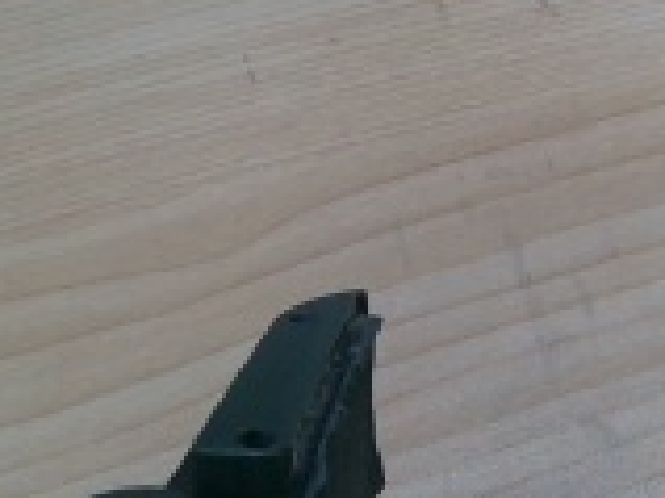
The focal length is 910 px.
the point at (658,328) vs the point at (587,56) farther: The point at (587,56).
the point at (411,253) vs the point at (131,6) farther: The point at (131,6).
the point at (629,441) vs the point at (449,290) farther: The point at (449,290).
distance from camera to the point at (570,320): 0.145 m.
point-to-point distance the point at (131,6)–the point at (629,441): 0.151 m.
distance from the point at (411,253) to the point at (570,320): 0.031 m.
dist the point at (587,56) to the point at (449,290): 0.060 m.
